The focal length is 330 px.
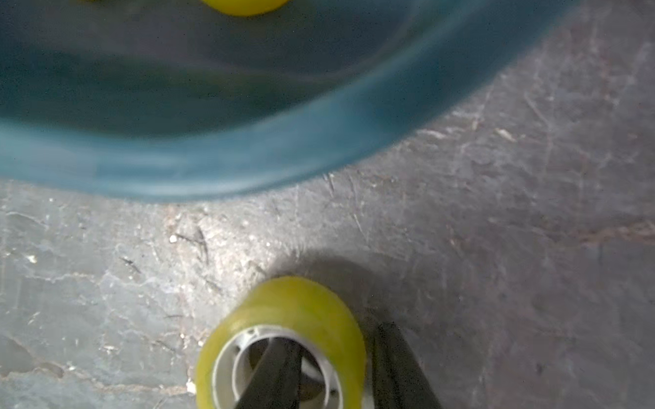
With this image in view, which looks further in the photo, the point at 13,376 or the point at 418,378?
the point at 13,376

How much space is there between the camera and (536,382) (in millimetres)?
96

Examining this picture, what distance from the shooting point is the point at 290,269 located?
0.342 ft

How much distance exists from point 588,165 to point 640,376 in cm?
5.5

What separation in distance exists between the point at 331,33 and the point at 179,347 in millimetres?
106

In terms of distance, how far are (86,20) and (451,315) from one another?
0.14m

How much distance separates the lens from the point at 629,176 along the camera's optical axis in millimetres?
82

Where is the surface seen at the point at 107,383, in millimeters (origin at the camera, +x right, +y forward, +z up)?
(-77, 126, -58)

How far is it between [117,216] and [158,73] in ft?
0.15

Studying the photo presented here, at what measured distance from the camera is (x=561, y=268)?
0.09 meters

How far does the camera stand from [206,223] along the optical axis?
10.8 cm

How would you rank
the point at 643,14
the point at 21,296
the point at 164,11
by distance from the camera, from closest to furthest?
1. the point at 643,14
2. the point at 164,11
3. the point at 21,296

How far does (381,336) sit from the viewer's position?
8.9 centimetres

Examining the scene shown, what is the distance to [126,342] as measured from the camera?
12.2 cm

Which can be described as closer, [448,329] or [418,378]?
[418,378]

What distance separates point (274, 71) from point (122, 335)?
100 mm

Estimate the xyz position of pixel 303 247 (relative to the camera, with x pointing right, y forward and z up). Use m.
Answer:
(-0.007, 0.102, -0.011)

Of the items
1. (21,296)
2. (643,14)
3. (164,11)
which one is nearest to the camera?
(643,14)

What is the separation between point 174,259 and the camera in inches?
4.42

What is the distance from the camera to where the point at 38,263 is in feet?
0.41

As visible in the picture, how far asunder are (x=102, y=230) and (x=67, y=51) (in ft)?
0.18

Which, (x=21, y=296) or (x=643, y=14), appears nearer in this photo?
(x=643, y=14)

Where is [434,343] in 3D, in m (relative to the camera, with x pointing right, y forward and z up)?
(0.031, 0.100, -0.037)
